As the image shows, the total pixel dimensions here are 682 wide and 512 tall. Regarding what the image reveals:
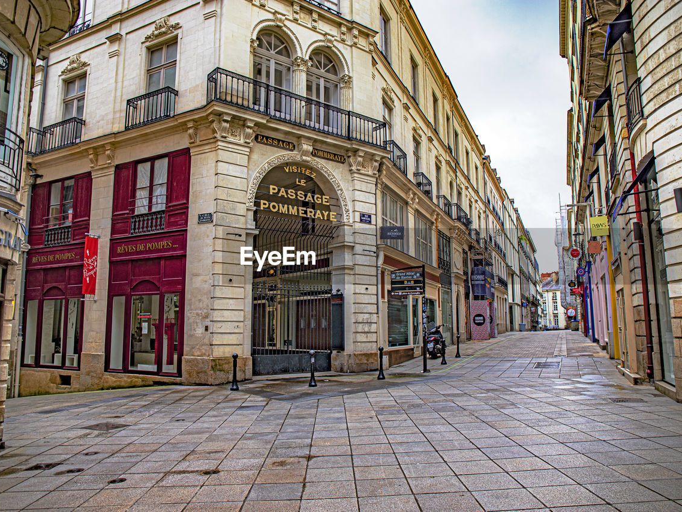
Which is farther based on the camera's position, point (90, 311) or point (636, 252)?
point (90, 311)

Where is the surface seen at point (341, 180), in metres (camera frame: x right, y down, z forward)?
(0.02, -2.57, 15.82)

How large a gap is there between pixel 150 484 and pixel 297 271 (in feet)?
39.5

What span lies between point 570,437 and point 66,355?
15324 millimetres

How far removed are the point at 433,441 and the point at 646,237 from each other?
302 inches

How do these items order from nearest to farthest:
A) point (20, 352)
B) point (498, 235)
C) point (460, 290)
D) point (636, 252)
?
point (636, 252) → point (20, 352) → point (460, 290) → point (498, 235)

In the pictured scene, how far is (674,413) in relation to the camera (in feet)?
25.2

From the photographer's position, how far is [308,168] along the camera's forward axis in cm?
1536

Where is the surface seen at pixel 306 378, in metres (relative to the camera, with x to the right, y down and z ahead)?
(-1.03, 3.61, 13.74)

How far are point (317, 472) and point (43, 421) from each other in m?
6.01

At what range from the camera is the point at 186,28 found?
48.0ft

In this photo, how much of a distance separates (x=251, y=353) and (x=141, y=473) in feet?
27.2

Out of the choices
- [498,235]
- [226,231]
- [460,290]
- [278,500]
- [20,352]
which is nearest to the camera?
[278,500]

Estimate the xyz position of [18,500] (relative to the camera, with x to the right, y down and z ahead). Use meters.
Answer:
(-3.10, 2.35, 4.45)

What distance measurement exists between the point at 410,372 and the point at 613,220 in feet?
25.6

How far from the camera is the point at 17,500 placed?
443 centimetres

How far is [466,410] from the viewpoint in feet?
27.2

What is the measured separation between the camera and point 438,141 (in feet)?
87.0

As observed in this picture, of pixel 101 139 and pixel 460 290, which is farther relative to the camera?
pixel 460 290

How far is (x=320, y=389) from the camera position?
11.4 metres

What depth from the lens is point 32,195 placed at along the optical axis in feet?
57.0

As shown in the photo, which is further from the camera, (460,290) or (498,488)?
(460,290)

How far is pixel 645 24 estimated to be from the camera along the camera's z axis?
9.46 metres
